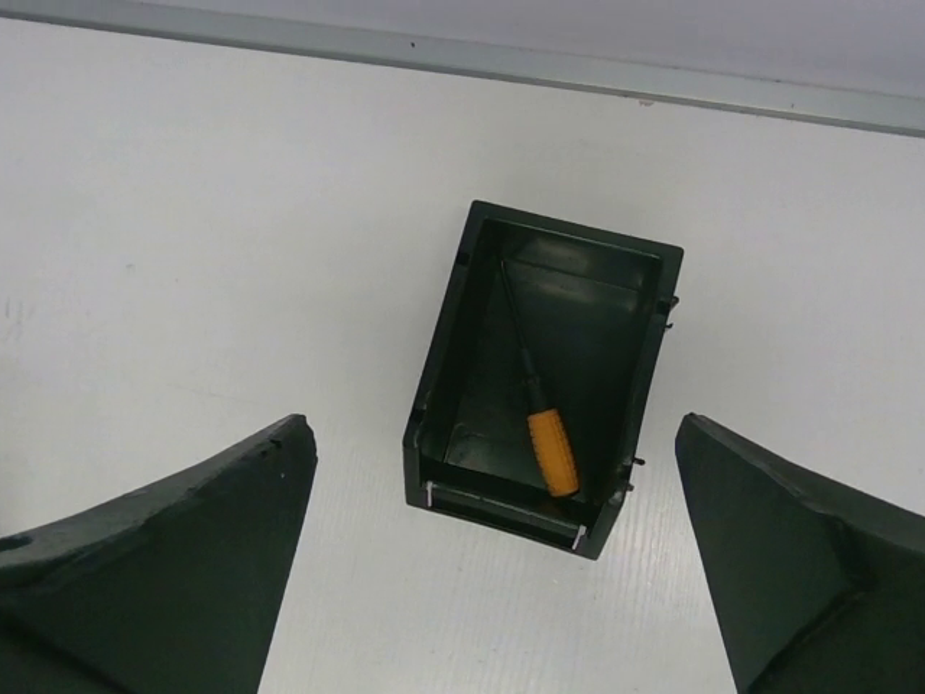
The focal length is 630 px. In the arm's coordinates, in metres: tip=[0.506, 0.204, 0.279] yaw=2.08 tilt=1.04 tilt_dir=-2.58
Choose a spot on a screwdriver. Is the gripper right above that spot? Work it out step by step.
Screwdriver: pixel (552, 447)
Going straight down, the gripper lands at: (536, 436)
Offset right in the picture: about 0.010 m
Offset up in the picture: about -0.007 m
Picture right, in the arm's axes = (cos(yaw), sin(yaw)) = (cos(2.08), sin(2.08)) = (-0.487, 0.873)
Picture up, in the arm's axes = (-sin(yaw), cos(yaw)) = (-0.873, -0.487)
Move = offset right * picture right + offset up * picture up = 0.010 * (-0.487, 0.873) + (-0.007) * (-0.873, -0.487) = (0.001, 0.012) m
Goal = tip + move = (0.506, 0.204) + (0.001, 0.012) = (0.507, 0.216) m
Length of the move = sqrt(0.001^2 + 0.012^2) = 0.012 m
Lined up (within 0.02 m)? 0.012 < 0.02, so yes
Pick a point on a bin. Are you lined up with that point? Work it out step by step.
Bin: pixel (442, 363)
Going straight down, the gripper lands at: (536, 436)
Offset right in the picture: about -0.048 m
Offset up in the picture: about 0.039 m
Picture right, in the arm's axes = (cos(yaw), sin(yaw)) = (cos(2.08), sin(2.08)) = (-0.487, 0.873)
Picture up, in the arm's axes = (-sin(yaw), cos(yaw)) = (-0.873, -0.487)
Move = offset right * picture right + offset up * picture up = -0.048 * (-0.487, 0.873) + 0.039 * (-0.873, -0.487) = (-0.011, -0.061) m
Goal = tip + move = (0.506, 0.204) + (-0.011, -0.061) = (0.495, 0.143) m
Length of the move = sqrt((-0.011)^2 + (-0.061)^2) = 0.062 m
Lined up (within 0.02 m)? 0.062 >= 0.02, so no
